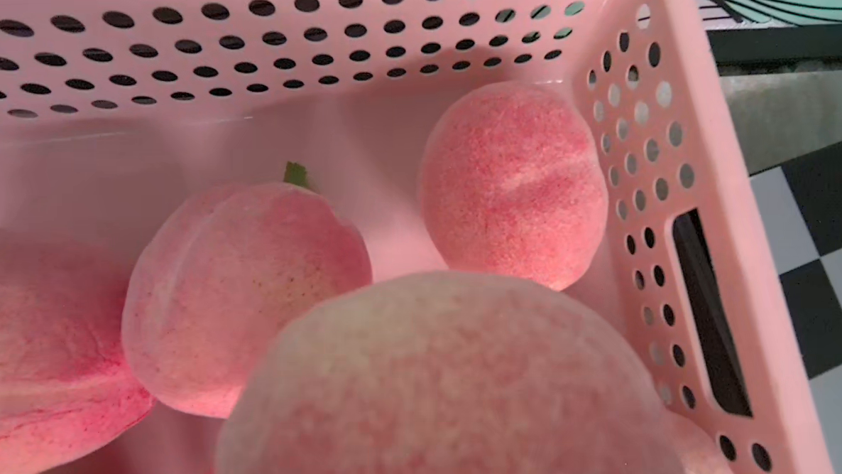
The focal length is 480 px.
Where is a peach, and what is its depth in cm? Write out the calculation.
Position in the image: (513, 183)
Endpoints: (421, 162), (606, 199)
Apparent size = √((606 − 421)² + (199 − 162)²) = 189 px
Physical size ≈ 6.7 cm
Distance = focal length × physical size ÷ apparent size = 480 × 6.7 ÷ 189 = 17.0 cm
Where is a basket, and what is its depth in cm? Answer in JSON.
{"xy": [30, 100], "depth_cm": 17.9}
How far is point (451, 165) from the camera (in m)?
0.165
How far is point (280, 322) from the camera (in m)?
0.141
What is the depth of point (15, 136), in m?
0.196
